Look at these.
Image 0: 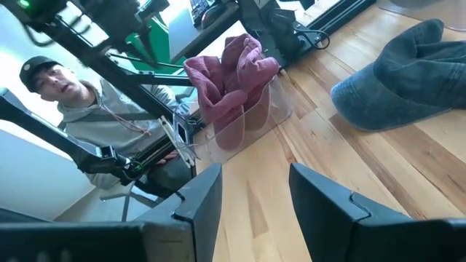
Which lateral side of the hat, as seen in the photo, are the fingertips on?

left

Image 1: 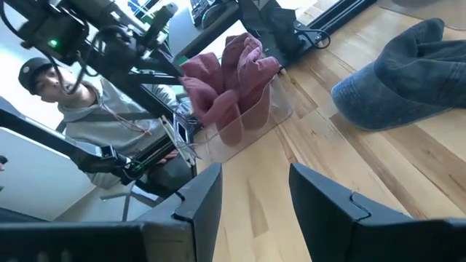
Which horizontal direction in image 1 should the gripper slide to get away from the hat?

left

